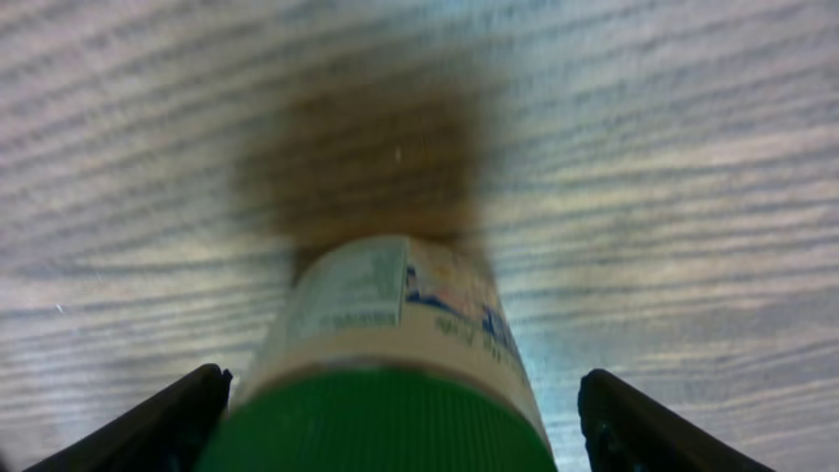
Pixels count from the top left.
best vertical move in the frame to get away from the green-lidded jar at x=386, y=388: down
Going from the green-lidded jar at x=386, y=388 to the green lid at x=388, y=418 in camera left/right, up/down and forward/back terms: 0.0 in to the right, 0.1 in down and 0.2 in back.
